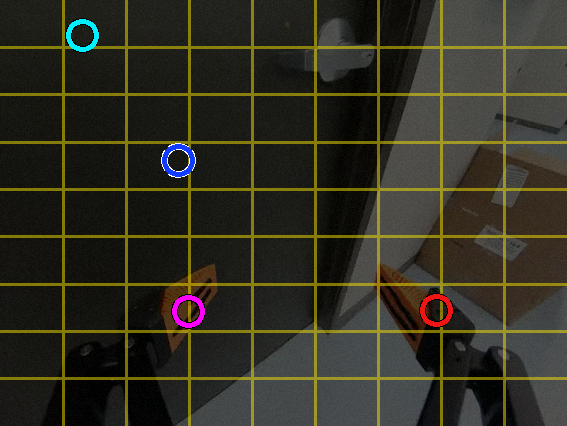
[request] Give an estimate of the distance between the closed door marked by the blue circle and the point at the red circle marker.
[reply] About 342 millimetres.
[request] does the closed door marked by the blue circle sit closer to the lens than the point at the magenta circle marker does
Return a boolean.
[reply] False
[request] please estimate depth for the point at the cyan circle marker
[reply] Around 195 millimetres.
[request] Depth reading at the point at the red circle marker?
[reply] I'd say 122 millimetres.
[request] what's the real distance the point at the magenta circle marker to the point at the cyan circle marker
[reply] I'd say 284 millimetres.
